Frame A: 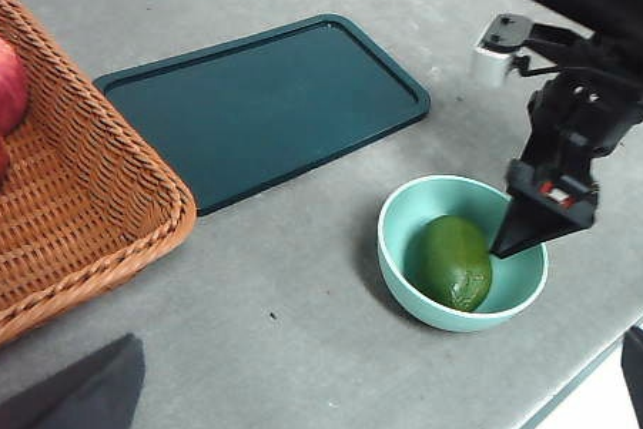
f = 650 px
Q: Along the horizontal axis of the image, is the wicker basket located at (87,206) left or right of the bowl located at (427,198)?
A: left
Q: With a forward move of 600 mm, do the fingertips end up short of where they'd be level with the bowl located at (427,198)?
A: Nope
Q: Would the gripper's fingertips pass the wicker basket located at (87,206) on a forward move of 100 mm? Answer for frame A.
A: Nope
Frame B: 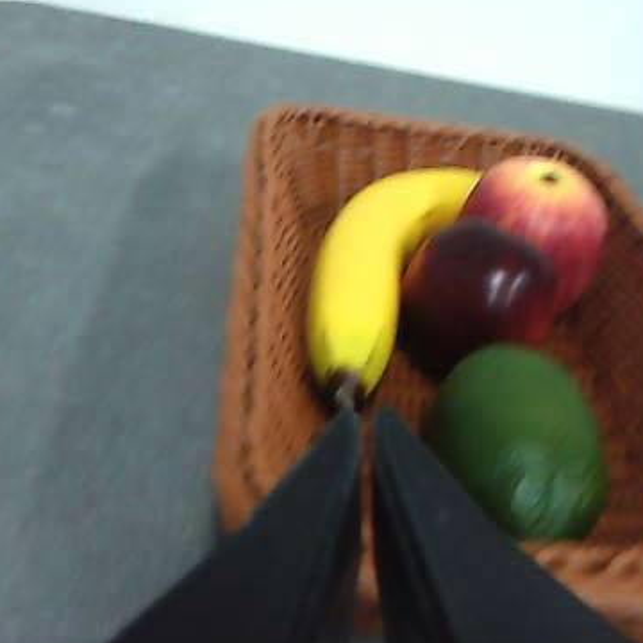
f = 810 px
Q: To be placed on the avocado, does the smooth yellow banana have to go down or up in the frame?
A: down
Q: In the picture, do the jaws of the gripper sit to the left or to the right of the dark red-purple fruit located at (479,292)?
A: left
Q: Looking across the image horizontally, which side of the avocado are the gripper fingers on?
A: left
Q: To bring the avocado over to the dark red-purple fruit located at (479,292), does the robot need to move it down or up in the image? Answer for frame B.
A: up
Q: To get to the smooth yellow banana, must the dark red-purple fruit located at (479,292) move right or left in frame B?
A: left
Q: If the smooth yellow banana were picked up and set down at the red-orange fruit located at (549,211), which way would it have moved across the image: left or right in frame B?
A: right
